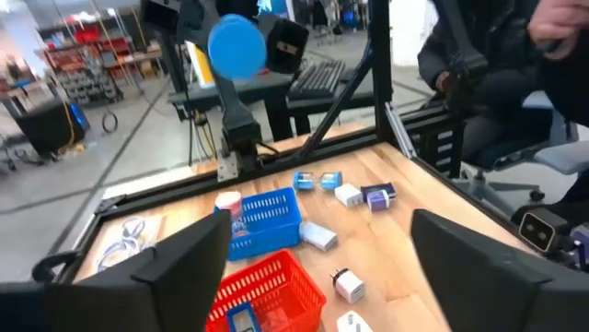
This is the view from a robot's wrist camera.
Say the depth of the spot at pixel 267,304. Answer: 0.422 m.
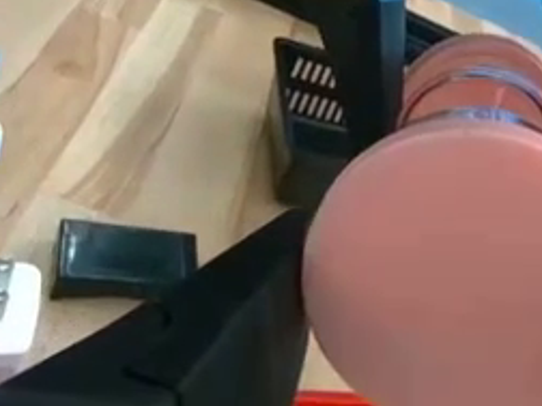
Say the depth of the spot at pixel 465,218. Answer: 0.087 m.
